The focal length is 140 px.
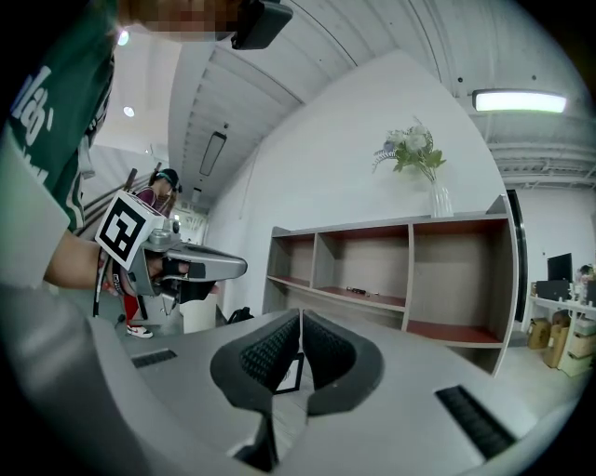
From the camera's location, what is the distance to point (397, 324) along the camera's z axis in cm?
43.1

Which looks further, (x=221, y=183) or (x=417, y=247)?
(x=221, y=183)

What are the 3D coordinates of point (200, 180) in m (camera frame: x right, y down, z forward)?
(-2.886, -1.669, 3.481)

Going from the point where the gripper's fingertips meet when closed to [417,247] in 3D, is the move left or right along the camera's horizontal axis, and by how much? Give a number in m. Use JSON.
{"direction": "right", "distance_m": 0.437}

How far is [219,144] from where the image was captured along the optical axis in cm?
191.6

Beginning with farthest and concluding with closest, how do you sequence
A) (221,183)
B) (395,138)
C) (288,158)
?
(221,183) → (288,158) → (395,138)

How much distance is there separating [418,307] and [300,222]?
0.839m

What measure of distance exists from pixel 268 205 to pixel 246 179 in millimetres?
1245

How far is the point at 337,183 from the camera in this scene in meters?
0.837

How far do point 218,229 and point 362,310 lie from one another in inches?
131.40

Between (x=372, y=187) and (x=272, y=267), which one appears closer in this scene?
(x=372, y=187)

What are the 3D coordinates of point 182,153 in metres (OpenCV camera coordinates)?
(-2.694, -1.947, 2.432)

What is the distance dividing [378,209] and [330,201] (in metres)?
0.314

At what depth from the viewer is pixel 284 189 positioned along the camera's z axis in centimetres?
127.9

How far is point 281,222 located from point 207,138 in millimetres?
2719

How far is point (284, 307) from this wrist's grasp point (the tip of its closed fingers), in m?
0.938

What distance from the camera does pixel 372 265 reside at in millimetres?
548

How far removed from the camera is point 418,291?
392mm

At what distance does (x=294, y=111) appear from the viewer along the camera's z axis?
1.632 meters

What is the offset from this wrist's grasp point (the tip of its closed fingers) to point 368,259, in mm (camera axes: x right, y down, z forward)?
(305, 43, 462)

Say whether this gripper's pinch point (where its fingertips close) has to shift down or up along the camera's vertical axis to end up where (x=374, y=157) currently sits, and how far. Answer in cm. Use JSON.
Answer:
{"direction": "up", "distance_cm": 50.4}

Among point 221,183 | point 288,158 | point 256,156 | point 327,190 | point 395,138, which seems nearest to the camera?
point 395,138

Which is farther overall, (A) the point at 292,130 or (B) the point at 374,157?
(A) the point at 292,130

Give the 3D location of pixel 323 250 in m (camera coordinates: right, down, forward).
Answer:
(0.116, 0.062, 0.660)

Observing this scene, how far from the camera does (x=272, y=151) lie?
1.751 m

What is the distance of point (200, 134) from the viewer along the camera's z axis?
2.067 meters

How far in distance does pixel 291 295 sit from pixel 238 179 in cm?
265.4
